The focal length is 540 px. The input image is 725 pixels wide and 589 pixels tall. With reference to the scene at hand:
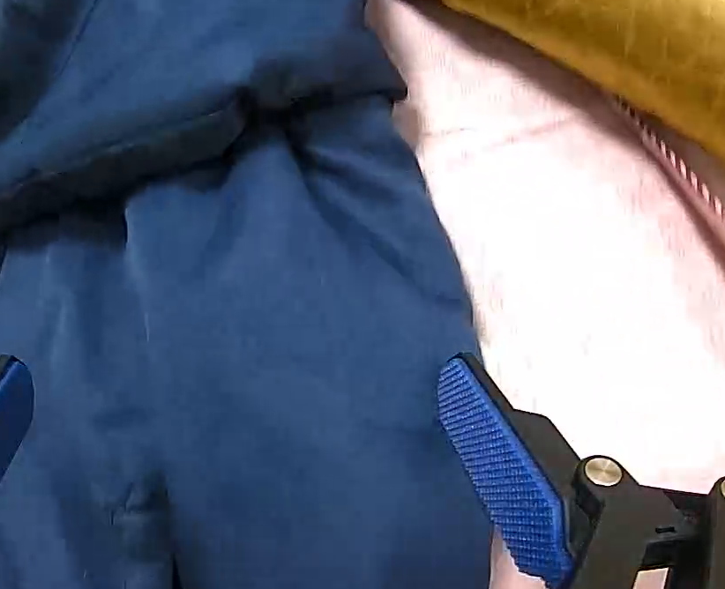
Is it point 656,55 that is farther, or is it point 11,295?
point 11,295

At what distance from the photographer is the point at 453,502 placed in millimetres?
126

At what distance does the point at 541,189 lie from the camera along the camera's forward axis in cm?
16.5

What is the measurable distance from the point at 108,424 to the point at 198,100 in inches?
4.22

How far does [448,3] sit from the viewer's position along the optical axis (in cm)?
18.2

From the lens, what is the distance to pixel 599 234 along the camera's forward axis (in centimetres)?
15.4

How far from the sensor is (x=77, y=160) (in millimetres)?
169

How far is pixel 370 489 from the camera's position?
0.415 ft

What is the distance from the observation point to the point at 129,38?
157 millimetres

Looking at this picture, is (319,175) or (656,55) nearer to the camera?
(656,55)

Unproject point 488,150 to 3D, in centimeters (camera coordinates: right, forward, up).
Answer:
(4.4, 17.6, 4.6)

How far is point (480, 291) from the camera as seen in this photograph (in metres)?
0.162

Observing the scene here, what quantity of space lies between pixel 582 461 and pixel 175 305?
0.116 m

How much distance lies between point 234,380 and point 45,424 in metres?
0.086

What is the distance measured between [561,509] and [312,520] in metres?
0.068

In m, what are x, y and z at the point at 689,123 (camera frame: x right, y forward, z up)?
(0.095, 0.128, 0.042)

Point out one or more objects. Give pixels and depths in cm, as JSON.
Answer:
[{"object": "navy jacket", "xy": [218, 210], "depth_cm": 16.3}]

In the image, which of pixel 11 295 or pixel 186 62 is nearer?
pixel 186 62
